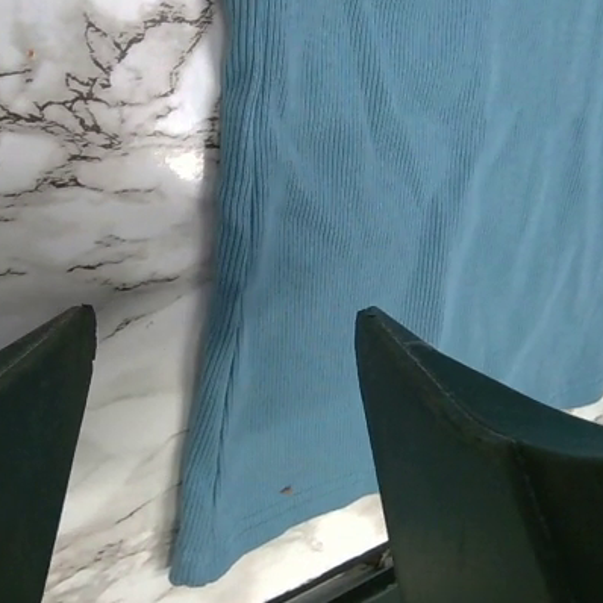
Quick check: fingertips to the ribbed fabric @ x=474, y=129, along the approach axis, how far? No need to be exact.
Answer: 7 centimeters.
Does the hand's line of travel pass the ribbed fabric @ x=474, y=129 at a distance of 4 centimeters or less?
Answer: No.
